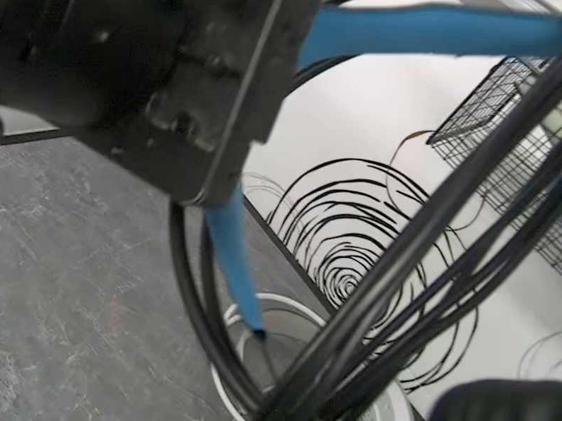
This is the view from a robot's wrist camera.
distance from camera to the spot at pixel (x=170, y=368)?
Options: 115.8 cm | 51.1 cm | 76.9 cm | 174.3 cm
51.1 cm
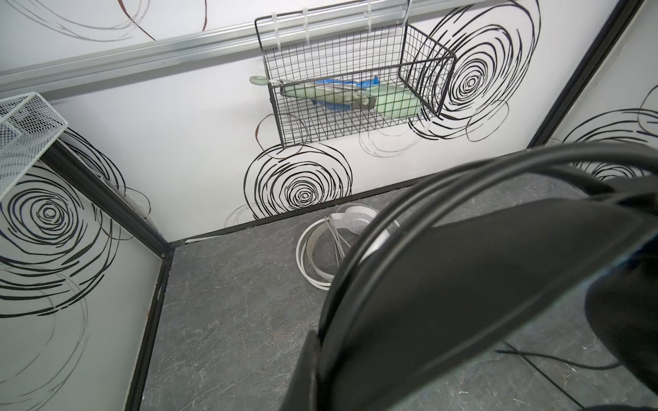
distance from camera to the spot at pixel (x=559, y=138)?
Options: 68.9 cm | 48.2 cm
68.9 cm
